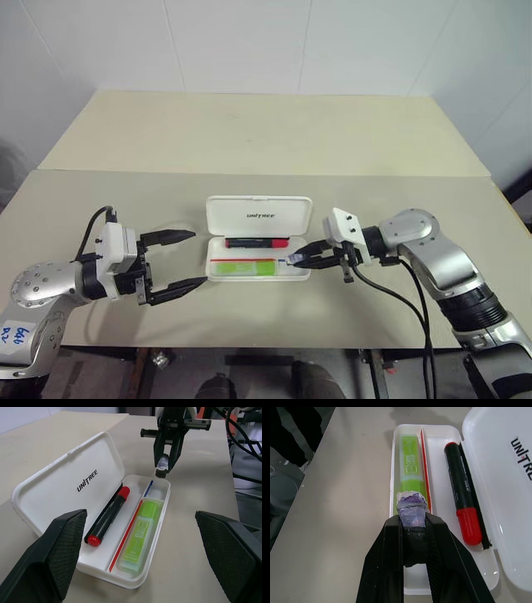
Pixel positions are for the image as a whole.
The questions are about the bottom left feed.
Width-wise, the red marker located at (x=107, y=515) comes in at 1.7 cm.
